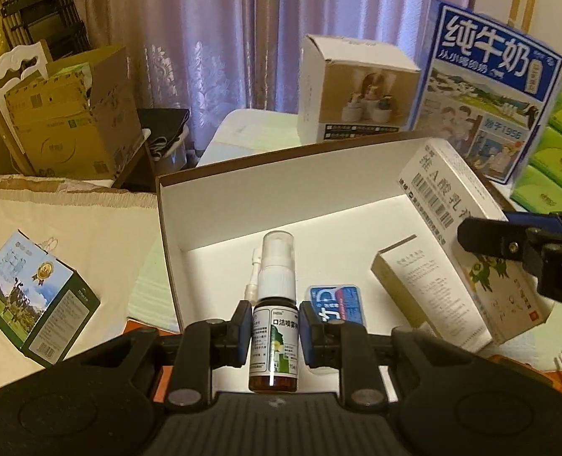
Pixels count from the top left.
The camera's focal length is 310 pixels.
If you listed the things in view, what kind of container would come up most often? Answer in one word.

Boxes

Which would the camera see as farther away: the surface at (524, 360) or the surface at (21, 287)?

The surface at (21, 287).

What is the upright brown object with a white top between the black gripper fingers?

a spray bottle

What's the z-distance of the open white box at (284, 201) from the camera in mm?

357 millimetres.

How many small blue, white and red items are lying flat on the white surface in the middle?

There is one small blue, white and red item lying there.

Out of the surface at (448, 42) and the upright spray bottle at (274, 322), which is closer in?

The upright spray bottle at (274, 322).

